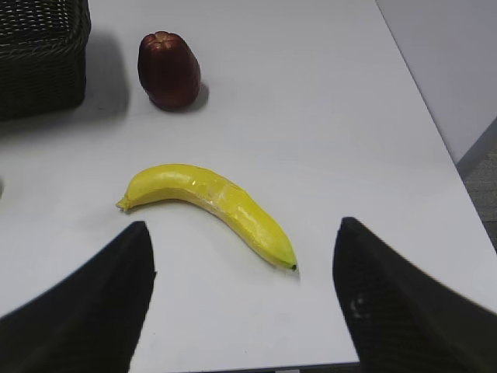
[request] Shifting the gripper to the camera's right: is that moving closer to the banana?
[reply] no
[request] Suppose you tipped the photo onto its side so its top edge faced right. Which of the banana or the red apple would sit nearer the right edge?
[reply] the red apple
